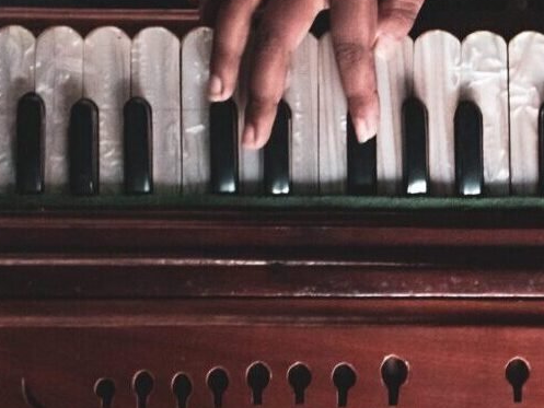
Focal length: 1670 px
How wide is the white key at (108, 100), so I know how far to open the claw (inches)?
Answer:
0.7
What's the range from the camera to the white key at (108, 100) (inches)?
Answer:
29.1
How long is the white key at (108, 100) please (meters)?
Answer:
0.073
